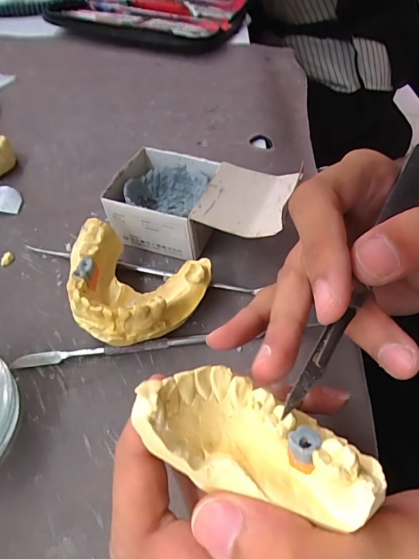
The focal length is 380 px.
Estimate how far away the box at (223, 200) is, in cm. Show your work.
Endpoints: (100, 199), (283, 221)
Real span ≈ 11.2 cm
Span in the image = sqrt((283 - 100)^2 + (221 - 199)^2) = 184 px
Depth = focal length * real span / span in the image = 380 * 11.2 / 184 = 23.1 cm
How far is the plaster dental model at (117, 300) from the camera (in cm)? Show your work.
Endpoints: (71, 247), (204, 296)
Real span ≈ 7.2 cm
Span in the image = sqrt((204 - 71)^2 + (296 - 247)^2) = 142 px
Depth = focal length * real span / span in the image = 380 * 7.2 / 142 = 19.3 cm
